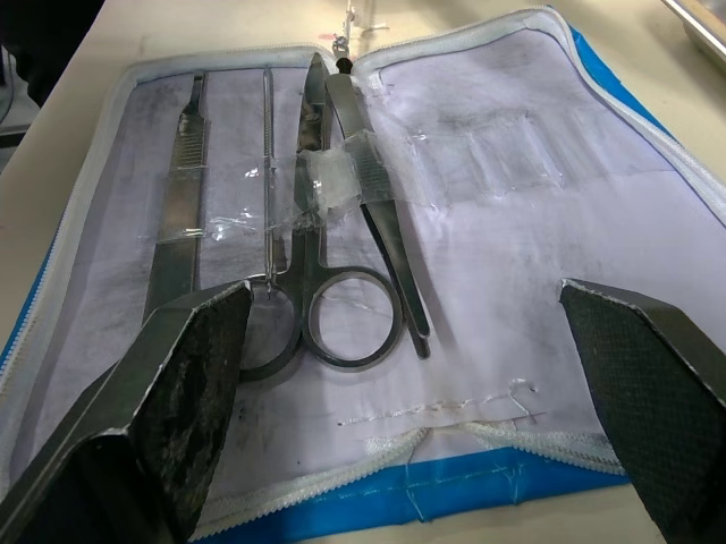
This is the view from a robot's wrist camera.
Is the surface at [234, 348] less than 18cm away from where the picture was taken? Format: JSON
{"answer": true}
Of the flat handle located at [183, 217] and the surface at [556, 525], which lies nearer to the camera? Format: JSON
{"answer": "surface at [556, 525]"}
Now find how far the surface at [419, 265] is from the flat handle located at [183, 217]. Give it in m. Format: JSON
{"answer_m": 0.065}
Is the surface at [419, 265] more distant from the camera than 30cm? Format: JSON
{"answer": false}
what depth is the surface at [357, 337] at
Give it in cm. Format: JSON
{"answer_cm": 10.0}
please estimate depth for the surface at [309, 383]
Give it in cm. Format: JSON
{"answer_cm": 9.4}
